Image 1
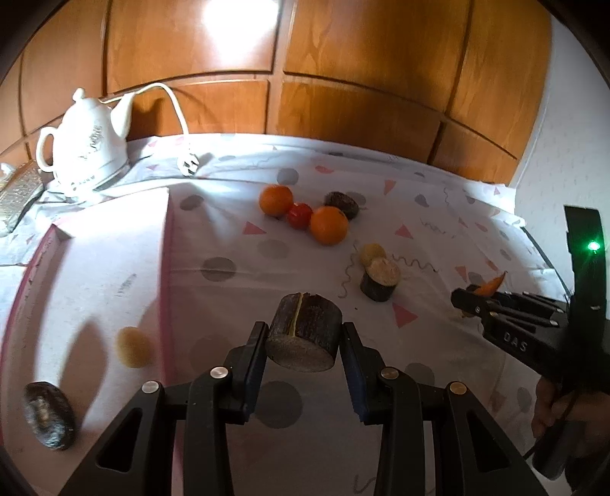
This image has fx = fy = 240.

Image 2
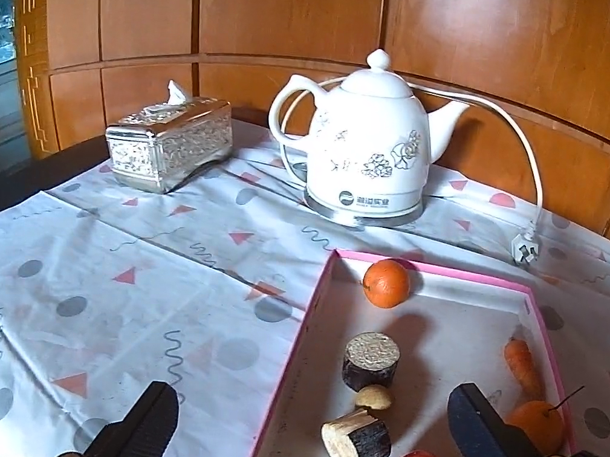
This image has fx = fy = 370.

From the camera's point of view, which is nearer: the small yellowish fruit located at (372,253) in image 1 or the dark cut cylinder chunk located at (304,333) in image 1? dark cut cylinder chunk
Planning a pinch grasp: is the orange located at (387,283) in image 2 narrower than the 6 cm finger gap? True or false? true
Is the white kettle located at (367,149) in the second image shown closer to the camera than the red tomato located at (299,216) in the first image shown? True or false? false
